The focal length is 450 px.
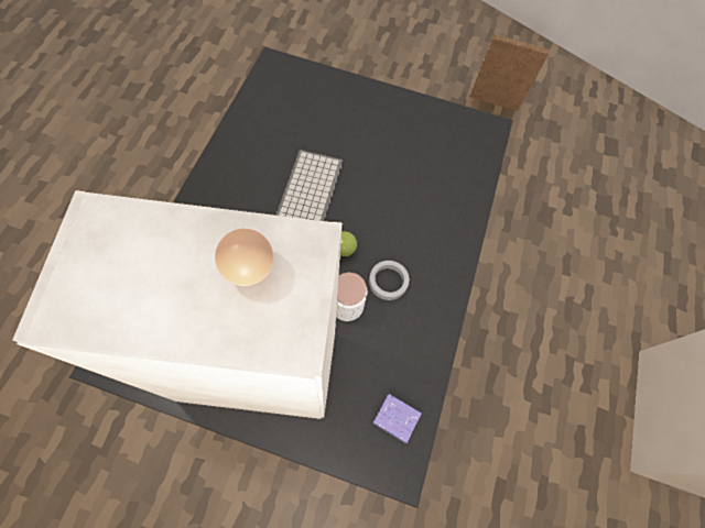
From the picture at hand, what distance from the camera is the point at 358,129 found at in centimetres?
136.3

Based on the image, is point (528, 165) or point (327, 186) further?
point (528, 165)

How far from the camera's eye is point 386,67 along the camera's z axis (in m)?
2.501

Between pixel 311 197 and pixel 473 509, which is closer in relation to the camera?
pixel 311 197

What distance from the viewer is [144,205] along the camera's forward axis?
57.6 centimetres

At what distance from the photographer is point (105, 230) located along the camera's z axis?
55.9cm

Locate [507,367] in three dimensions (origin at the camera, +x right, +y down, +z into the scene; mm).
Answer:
(647, 435, 1867)

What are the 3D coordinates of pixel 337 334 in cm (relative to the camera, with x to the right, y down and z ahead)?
(-3.7, 17.6, 110.8)

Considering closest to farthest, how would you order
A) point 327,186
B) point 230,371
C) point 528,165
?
point 230,371
point 327,186
point 528,165

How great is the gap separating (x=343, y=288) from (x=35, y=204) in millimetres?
1800

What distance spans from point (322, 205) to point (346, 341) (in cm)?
38.3

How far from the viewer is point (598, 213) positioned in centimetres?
219.2

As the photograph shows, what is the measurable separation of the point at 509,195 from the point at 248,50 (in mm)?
1632

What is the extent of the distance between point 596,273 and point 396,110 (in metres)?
1.302

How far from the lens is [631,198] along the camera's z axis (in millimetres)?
2238

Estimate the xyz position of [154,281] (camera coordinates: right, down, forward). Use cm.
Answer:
(-23.7, 2.1, 53.7)

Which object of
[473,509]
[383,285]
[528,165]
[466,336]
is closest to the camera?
[383,285]

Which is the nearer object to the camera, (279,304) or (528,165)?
(279,304)

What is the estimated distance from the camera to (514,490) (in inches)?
66.35

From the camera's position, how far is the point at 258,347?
51.2 cm

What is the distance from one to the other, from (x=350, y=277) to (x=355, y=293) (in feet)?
0.127

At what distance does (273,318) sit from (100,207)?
10.66 inches

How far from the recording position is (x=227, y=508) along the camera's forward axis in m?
1.612
